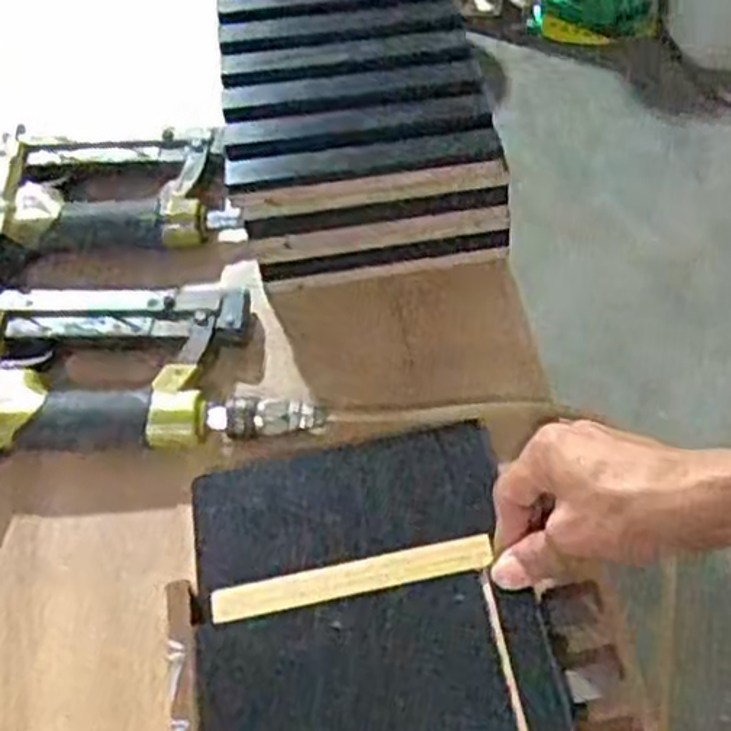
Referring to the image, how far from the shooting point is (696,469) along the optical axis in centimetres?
44.6

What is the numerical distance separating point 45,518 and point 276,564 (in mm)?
148

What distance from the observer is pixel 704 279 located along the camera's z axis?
1996mm

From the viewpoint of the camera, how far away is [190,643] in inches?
20.47

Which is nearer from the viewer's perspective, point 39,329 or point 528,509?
point 528,509

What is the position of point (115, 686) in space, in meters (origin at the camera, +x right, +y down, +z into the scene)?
(-0.131, 0.168, 0.548)

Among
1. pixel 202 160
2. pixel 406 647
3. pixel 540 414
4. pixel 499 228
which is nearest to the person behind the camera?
pixel 406 647

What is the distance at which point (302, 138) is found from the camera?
0.632 m

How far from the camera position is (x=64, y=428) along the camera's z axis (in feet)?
2.051

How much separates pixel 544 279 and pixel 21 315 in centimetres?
137.6

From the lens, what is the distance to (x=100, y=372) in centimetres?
66.3

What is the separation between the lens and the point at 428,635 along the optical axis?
1.719ft

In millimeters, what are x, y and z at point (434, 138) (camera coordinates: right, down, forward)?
(45, -148, 624)

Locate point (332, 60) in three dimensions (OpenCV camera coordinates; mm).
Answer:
(-23, -217, 682)

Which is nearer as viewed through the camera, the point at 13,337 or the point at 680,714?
the point at 13,337

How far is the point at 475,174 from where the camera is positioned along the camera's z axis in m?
0.629

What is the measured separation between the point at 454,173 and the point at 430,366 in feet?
0.426

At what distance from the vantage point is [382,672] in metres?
0.519

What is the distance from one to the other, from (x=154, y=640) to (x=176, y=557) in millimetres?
47

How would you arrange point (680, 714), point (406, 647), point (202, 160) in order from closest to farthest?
point (406, 647), point (202, 160), point (680, 714)

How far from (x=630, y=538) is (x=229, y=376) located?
0.308 m

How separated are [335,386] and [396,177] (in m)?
0.142

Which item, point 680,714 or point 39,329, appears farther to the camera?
point 680,714
